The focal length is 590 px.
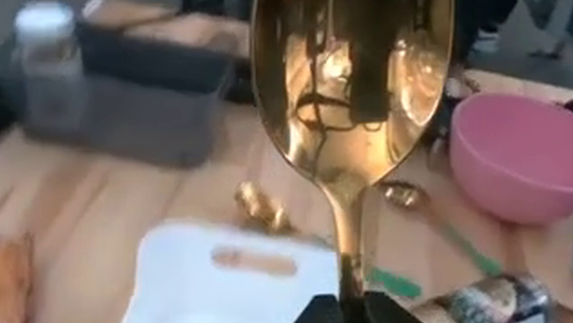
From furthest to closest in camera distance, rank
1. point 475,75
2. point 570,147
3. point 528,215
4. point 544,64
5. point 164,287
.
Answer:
point 544,64 → point 475,75 → point 570,147 → point 528,215 → point 164,287

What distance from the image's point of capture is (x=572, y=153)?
556mm

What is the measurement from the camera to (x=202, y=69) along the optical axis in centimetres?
64.2

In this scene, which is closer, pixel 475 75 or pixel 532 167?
pixel 532 167

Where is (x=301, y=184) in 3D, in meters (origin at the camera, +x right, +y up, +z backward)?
(0.015, -0.022, -0.554)

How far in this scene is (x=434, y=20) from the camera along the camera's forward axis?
101mm

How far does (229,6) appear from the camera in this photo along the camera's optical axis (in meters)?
2.088

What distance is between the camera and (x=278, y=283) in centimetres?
38.6

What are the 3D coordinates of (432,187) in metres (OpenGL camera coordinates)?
(0.144, -0.026, -0.573)

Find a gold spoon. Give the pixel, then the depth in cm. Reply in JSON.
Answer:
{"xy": [350, 17], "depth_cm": 10.1}

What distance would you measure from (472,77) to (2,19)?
2.492 meters

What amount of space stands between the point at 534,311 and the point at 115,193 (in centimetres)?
34.9

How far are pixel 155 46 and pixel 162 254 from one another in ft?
1.107

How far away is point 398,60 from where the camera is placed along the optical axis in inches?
4.00

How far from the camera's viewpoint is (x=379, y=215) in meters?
0.531

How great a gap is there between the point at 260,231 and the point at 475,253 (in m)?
0.189

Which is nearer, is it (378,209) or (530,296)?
(530,296)

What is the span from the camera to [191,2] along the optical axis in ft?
8.993
